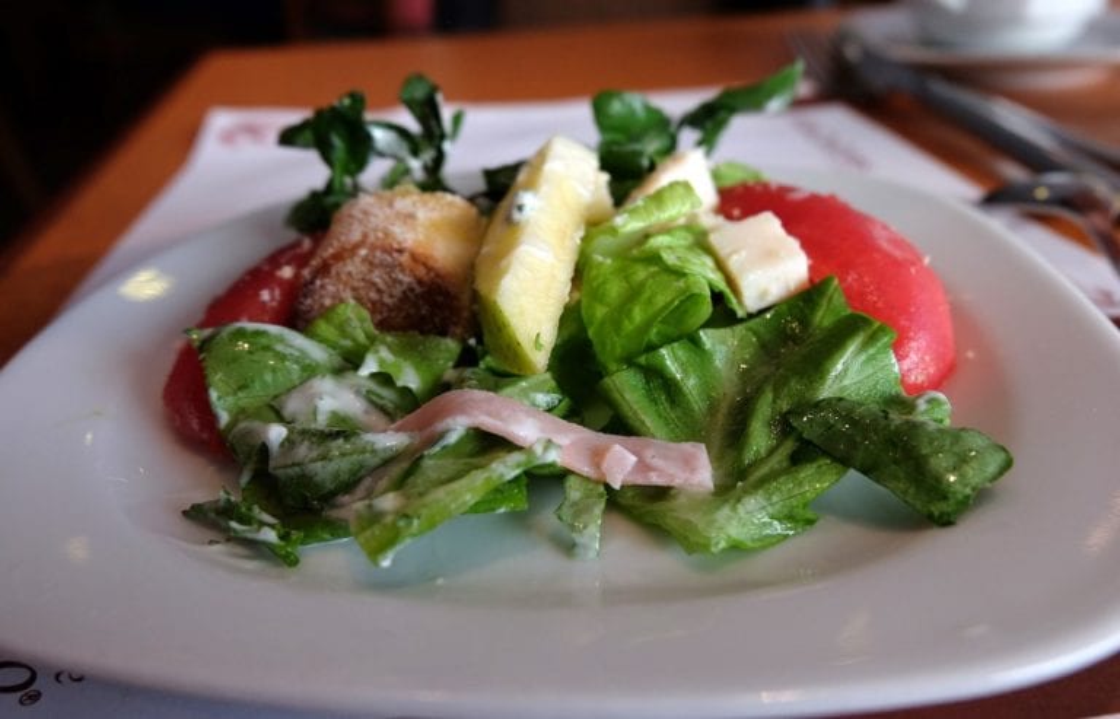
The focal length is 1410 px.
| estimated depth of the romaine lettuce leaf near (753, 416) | 285 millimetres |
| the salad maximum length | 163 millimetres |
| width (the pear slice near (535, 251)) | 21 millimetres |
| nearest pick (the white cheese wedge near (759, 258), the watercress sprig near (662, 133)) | The white cheese wedge |
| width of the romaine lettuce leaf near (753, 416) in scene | 60 millimetres |
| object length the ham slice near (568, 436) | 61 millimetres |
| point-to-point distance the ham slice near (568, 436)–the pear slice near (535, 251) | 48 millimetres |
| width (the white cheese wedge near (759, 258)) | 17 millimetres |
